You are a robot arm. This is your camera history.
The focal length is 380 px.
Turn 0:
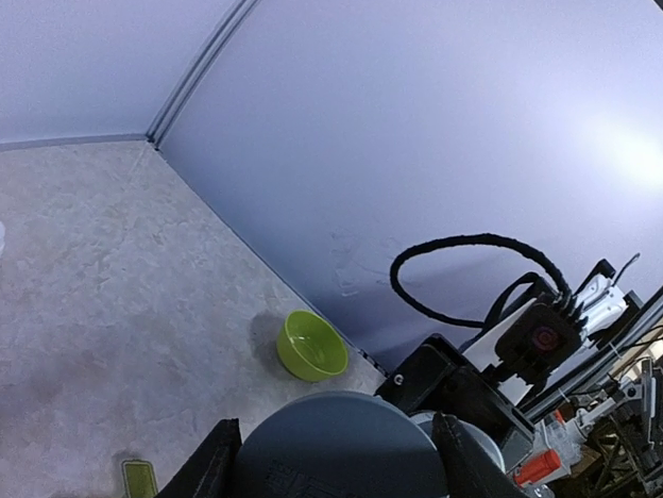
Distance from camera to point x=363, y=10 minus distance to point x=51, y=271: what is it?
~251 mm

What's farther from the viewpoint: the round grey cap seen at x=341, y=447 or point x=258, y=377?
Point x=258, y=377

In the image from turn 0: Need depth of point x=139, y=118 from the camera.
~669 mm

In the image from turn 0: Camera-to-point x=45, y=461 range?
~207 mm

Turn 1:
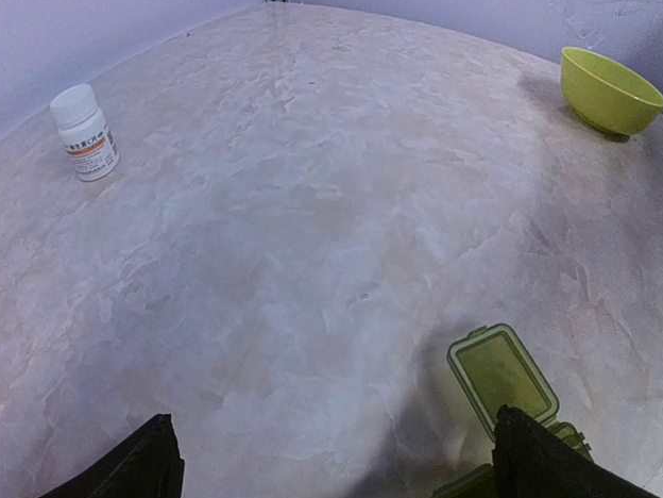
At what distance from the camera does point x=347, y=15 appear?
~457 mm

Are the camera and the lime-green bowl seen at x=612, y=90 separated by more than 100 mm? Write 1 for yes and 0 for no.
1

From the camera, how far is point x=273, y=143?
~233 mm

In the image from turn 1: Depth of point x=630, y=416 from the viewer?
~115 mm

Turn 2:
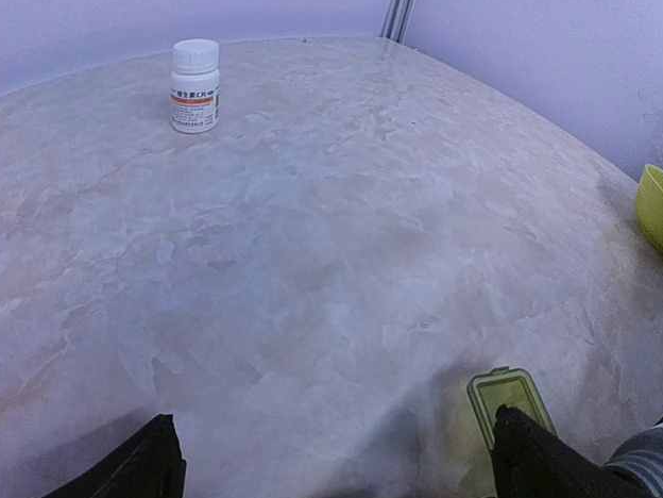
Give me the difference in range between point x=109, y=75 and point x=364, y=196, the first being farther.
~78 mm

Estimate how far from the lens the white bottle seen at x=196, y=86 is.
~210 mm

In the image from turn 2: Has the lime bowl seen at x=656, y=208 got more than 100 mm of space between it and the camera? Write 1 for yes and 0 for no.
1

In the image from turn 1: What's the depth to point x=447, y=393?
~129 mm

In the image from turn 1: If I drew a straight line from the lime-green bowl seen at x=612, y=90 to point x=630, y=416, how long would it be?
~244 mm

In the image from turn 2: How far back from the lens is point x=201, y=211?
~180 mm

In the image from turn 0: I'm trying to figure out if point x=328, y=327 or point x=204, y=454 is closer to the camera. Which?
Point x=204, y=454

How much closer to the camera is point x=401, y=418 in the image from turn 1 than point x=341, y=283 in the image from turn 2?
40 mm

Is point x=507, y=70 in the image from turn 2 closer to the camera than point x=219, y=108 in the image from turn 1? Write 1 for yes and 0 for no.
0

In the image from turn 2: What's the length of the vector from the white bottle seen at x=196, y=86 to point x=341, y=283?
~154 mm

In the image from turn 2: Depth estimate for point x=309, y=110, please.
~288 mm

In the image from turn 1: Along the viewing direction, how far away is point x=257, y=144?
~233 mm

